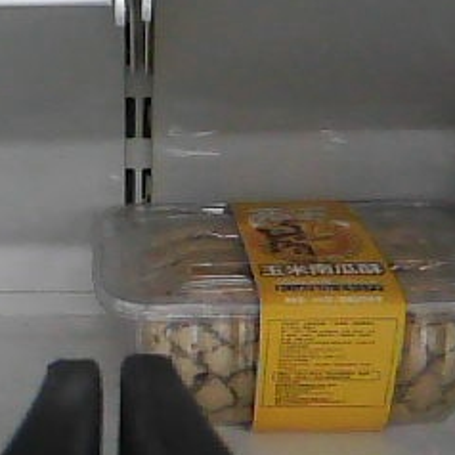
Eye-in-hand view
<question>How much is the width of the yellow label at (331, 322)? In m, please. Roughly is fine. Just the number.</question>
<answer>0.07</answer>
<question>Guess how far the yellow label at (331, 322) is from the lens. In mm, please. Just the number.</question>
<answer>466</answer>
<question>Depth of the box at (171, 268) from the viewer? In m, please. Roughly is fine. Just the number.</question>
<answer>0.52</answer>
